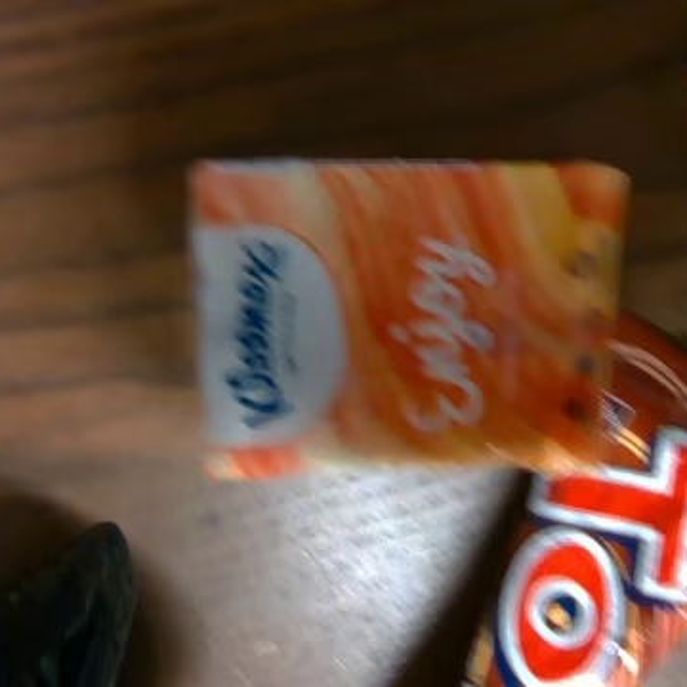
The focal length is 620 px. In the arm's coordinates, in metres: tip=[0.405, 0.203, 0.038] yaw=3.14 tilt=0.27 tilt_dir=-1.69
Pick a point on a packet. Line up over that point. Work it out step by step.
Packet: pixel (638, 541)
Going straight down, the gripper lands at: (425, 461)
Gap right in the image ≈ 0.040 m
Gap up in the image ≈ -0.007 m
Image right, in the arm's axes = (cos(yaw), sin(yaw)) = (cos(3.14), sin(3.14)) = (-1.000, 0.002)
Image up, in the arm's axes = (-sin(yaw), cos(yaw)) = (-0.002, -1.000)
Move = gap right × image right + gap up × image up = 0.040 × (-1.000, 0.002) + (-0.007) × (-0.002, -1.000) = (-0.040, 0.007) m
New position = tip + move = (0.405, 0.203) + (-0.040, 0.007) = (0.365, 0.210) m
Distance to move = √((-0.040)² + 0.007²) = 0.041 m
Lined up before moving (within 0.02 m)? 0.041 ≥ 0.02, so no
